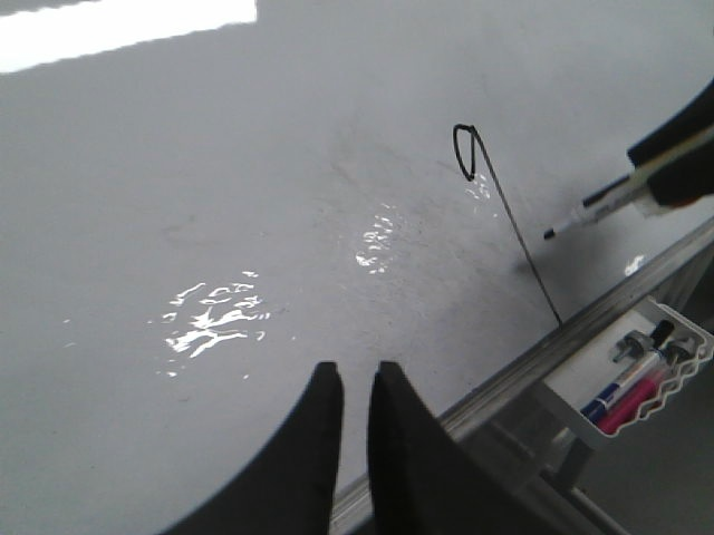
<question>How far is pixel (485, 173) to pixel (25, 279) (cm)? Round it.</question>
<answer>28 centimeters</answer>
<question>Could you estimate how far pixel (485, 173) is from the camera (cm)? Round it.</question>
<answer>38 centimeters</answer>
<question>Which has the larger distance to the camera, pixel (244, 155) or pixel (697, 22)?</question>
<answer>pixel (697, 22)</answer>
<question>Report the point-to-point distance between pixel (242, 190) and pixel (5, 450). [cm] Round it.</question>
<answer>15 centimeters</answer>
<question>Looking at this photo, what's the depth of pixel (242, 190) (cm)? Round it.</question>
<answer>28 centimeters</answer>
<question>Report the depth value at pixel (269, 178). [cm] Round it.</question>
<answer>29 centimeters</answer>
